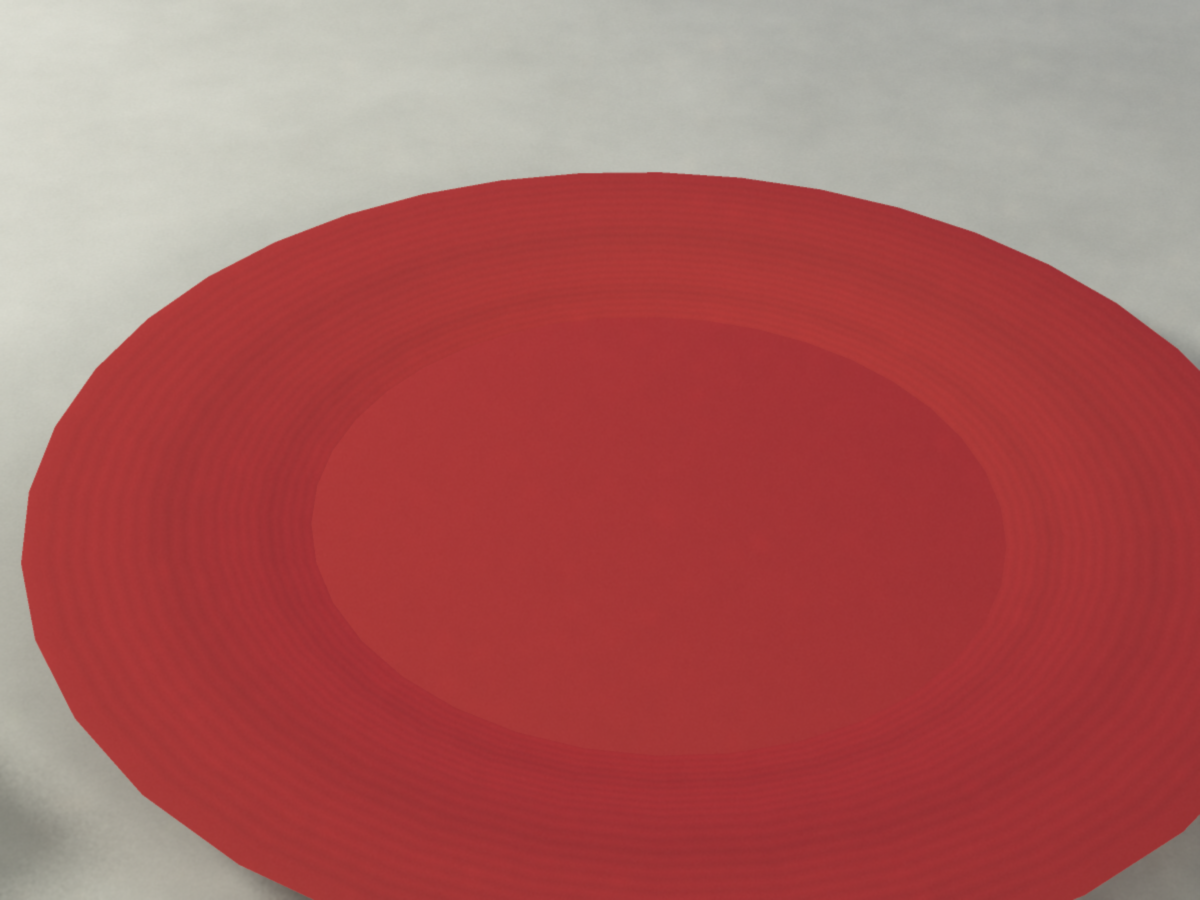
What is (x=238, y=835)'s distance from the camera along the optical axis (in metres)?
0.223

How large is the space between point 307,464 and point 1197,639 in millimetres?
175

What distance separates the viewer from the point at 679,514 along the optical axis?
1.000 ft

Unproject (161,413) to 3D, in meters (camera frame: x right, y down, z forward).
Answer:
(-0.091, -0.008, 0.314)

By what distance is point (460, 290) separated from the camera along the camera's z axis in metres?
0.364

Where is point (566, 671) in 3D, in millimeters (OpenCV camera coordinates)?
(-6, 39, 269)

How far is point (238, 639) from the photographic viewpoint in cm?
26.5

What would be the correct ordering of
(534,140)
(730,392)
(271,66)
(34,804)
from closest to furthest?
(34,804)
(730,392)
(534,140)
(271,66)

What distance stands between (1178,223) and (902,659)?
0.669 feet

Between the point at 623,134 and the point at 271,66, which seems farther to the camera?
the point at 271,66

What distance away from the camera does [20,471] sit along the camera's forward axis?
320 millimetres

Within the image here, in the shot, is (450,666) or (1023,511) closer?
(450,666)

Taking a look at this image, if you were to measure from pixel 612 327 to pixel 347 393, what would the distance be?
6.7cm

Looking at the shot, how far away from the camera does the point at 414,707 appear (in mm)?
259

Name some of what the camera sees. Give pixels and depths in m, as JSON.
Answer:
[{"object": "plate", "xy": [637, 554], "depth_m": 0.295}]

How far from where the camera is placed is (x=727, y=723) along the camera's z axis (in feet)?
0.851

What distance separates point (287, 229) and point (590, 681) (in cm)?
19.0

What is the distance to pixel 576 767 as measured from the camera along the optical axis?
248 mm
